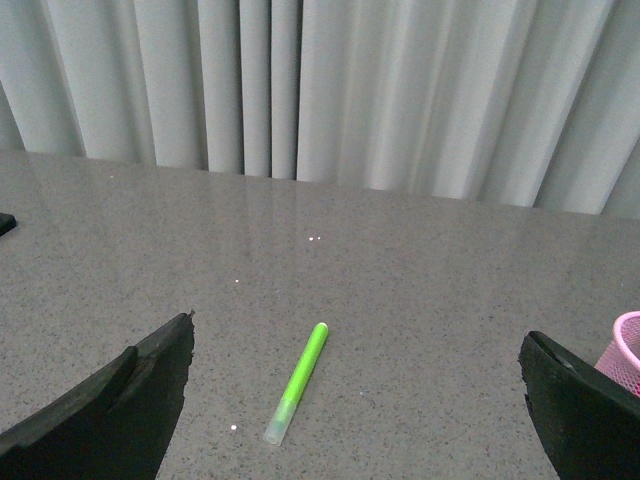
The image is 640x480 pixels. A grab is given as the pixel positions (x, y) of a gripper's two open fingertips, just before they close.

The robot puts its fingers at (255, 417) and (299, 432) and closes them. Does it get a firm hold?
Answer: No

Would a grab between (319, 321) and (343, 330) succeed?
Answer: No

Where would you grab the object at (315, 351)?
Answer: [[286, 367], [322, 379]]

